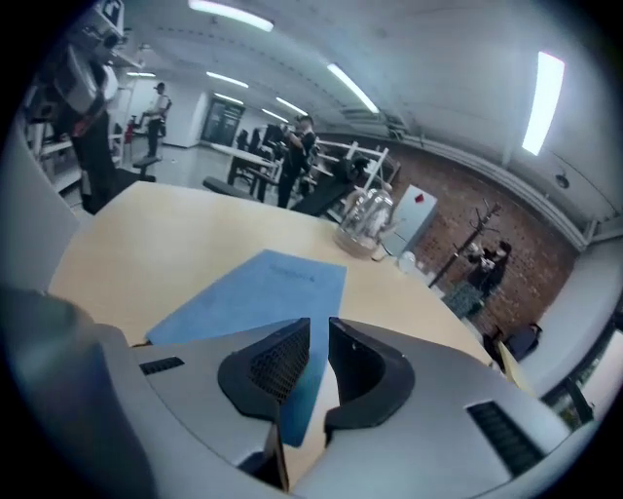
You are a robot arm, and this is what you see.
Which sits further from the lens, the surface at (x=339, y=249) or the surface at (x=202, y=299)?
=> the surface at (x=339, y=249)
Roughly how far is the surface at (x=350, y=241) from the surface at (x=339, y=249) in the actual scene?
=> 4.2 cm
From this vantage point, how far off is the surface at (x=350, y=241)?
=> 42.7 cm
need distance the surface at (x=414, y=291) to the surface at (x=440, y=154)
=> 344.5 cm
Is the surface at (x=435, y=257) out past 500 cm from the camera? (Y/N)
=> N
Depth of the surface at (x=440, y=154) from the viewer?
=> 213.8 cm
